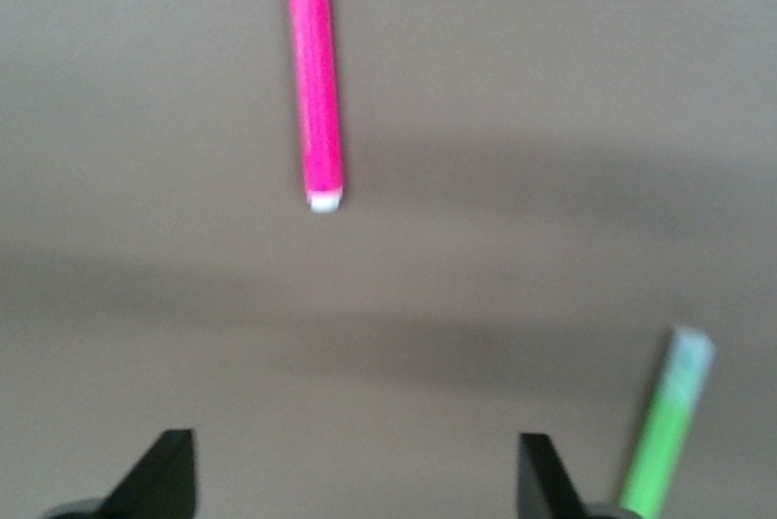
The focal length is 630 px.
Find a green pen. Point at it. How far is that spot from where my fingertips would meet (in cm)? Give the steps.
Where the fingertips would meet: at (363, 455), depth ≈ 16.4 cm
Green pen: at (688, 354), depth ≈ 29.9 cm
Ahead = object depth − fingertip depth = 29.9 − 16.4 = 13.5 cm
Right of the fingertips ≈ 14.7 cm
Down from the fingertips ≈ 0.2 cm
Total distance = √(ahead² + right² + down²) = √(13.5² + 14.7² + 0.2²) = 20.0 cm
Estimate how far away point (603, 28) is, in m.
0.26
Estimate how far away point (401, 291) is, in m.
0.29
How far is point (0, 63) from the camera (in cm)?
25.8
